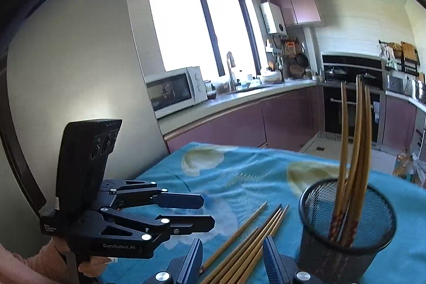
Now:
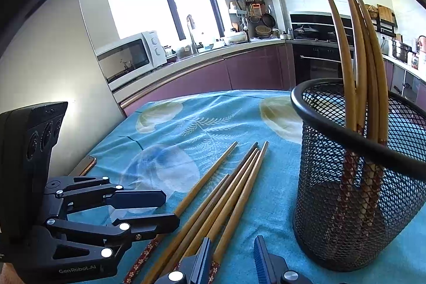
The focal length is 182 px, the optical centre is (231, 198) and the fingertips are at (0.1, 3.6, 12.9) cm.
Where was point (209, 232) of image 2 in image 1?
[239, 270]
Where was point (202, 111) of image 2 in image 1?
[241, 167]
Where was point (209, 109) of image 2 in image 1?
[247, 166]
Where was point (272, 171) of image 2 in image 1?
[289, 227]
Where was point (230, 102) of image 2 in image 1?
[264, 162]
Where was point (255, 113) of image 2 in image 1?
[283, 175]
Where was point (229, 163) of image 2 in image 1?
[260, 218]
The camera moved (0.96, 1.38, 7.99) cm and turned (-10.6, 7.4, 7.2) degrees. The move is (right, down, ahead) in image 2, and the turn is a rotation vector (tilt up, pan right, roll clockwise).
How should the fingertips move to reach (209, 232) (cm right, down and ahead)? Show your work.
Match in image 1: (239, 270)
Lens distortion: too large to triangulate
Depth ≈ 13.8 cm
Right of the camera = (x - centre x) · depth / focal length = (209 - 231) · 13.8 / 182 = -1.7 cm
Down from the camera = (y - centre y) · depth / focal length = (232 - 198) · 13.8 / 182 = 2.6 cm
Offset = (right, down, depth) - fingertips = (-1.7, 2.6, 13.8) - (0.1, 3.6, 12.9) = (-1.8, -1.0, 0.9) cm
Between the fingers? maybe
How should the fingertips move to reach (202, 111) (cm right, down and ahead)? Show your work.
Match in image 1: (241, 167)
Lens distortion: too large to triangulate
Depth ≈ 28.3 cm
Right of the camera ≈ -5.0 cm
Down from the camera ≈ -14.8 cm
Offset = (right, down, depth) - fingertips = (-5.0, -14.8, 28.3) - (0.1, 3.6, 12.9) = (-5.1, -18.4, 15.4) cm
Between the fingers? no
